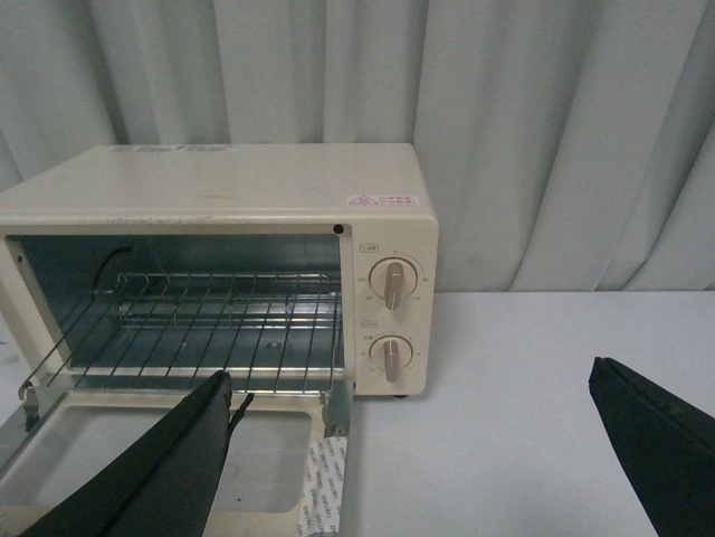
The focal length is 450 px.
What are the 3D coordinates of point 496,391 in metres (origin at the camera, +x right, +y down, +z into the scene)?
(0.139, 0.118, 0.448)

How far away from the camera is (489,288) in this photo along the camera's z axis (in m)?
0.599

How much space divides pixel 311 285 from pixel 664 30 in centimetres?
42.5

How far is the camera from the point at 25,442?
387 millimetres

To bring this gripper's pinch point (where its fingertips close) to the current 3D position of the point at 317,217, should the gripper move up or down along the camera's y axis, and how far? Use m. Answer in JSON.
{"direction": "up", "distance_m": 0.063}

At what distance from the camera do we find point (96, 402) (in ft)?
1.373

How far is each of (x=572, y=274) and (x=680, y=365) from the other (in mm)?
156

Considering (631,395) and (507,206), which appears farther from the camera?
(507,206)

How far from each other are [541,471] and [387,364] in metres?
0.157

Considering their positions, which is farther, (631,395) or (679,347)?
(679,347)

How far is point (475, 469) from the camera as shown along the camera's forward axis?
37.2 centimetres

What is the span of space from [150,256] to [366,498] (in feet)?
1.187

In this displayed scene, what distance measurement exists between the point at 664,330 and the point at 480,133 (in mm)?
329

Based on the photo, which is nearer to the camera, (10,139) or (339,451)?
(339,451)

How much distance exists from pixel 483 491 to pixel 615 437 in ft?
0.987

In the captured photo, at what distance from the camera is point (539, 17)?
1.371 feet

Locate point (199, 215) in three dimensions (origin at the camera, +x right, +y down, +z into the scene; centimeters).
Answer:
(-11.5, -4.2, 32.1)

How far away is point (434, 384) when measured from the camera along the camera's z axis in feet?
1.496

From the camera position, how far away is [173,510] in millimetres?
75

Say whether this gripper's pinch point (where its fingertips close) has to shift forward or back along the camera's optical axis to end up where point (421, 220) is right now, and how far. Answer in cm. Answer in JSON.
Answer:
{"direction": "forward", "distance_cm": 21.8}

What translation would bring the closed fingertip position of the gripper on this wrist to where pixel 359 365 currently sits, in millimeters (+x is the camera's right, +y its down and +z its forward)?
(-7, 57, 288)

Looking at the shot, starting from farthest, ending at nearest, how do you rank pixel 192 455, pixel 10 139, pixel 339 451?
1. pixel 10 139
2. pixel 339 451
3. pixel 192 455

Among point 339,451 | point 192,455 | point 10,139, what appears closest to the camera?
point 192,455

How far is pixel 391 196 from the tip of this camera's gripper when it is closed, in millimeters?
263

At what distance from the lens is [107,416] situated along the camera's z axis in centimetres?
41.5

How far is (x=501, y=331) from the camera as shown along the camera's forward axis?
0.533 metres

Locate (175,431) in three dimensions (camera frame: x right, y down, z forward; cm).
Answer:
(-3.2, 2.8, 7.8)
